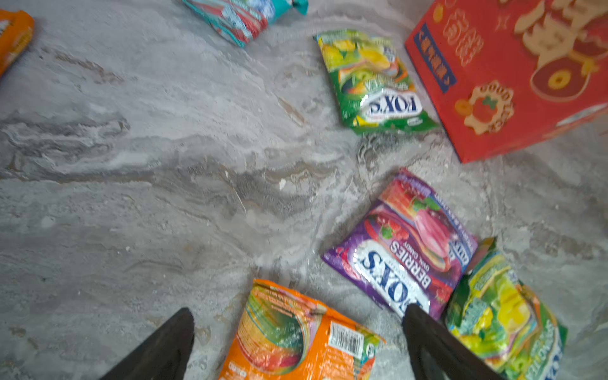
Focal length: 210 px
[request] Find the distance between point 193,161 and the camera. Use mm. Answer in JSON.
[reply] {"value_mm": 232}
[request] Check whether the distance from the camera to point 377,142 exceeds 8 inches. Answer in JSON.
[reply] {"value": true}
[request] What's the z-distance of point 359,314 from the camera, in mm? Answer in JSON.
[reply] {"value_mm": 227}
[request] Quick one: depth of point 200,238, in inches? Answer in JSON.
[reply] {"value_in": 8.4}
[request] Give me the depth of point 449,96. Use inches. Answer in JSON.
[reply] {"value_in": 11.9}
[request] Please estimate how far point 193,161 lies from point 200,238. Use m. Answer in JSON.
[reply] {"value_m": 0.079}
